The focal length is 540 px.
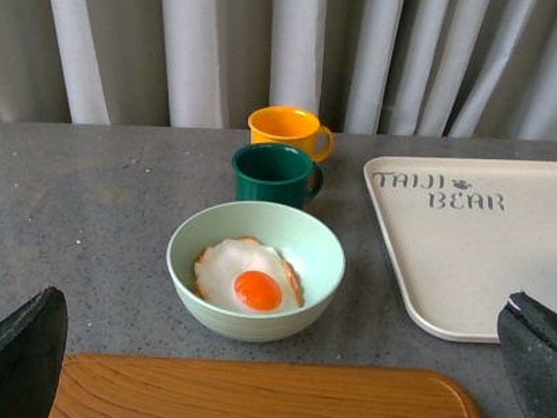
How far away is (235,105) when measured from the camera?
2.237 feet

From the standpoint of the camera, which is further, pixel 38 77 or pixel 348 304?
pixel 38 77

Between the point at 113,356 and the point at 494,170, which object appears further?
the point at 494,170

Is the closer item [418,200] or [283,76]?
[418,200]

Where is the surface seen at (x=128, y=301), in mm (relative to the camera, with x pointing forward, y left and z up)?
(415, 117, -72)

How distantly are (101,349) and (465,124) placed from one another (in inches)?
20.69

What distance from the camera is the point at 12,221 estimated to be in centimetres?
49.3

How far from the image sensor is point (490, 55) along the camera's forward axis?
2.121ft

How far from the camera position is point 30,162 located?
59.1 cm

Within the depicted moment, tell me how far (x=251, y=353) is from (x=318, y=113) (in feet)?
1.31

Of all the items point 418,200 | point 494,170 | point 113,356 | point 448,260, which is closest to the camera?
point 113,356

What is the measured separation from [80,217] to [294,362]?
0.26 metres

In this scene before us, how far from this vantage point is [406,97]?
2.181 ft

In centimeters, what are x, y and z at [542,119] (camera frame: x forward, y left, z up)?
(69.0, -32.5, 11.1)

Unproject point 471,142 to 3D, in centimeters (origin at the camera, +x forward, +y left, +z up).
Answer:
(68.7, -23.7, 8.3)

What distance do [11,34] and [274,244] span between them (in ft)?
1.43

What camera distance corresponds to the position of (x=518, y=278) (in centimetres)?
47.1

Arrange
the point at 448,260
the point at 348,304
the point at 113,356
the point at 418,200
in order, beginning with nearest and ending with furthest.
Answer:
the point at 113,356 → the point at 348,304 → the point at 448,260 → the point at 418,200

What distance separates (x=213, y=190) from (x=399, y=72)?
0.908 ft

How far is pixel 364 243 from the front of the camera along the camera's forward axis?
1.639ft

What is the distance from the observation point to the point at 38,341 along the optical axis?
8.4cm

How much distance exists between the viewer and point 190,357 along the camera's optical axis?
14.64 inches

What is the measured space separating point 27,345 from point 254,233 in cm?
36.7
